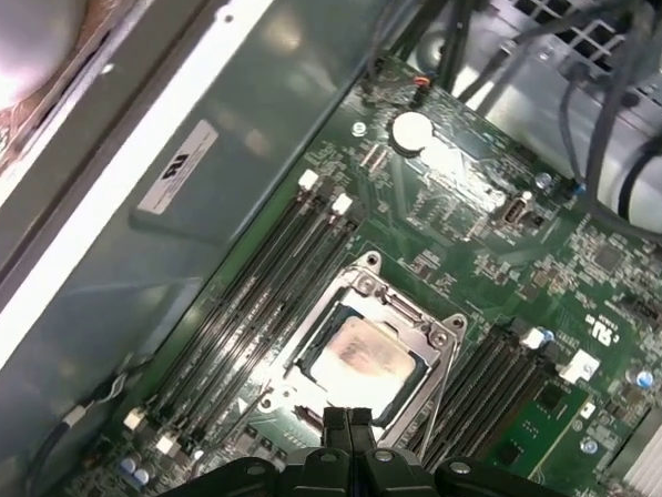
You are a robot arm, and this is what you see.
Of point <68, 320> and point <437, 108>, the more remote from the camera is point <437, 108>.
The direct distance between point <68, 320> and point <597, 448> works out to 0.25 meters.
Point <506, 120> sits 0.25 meters from the camera.
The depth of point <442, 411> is 0.23 meters.
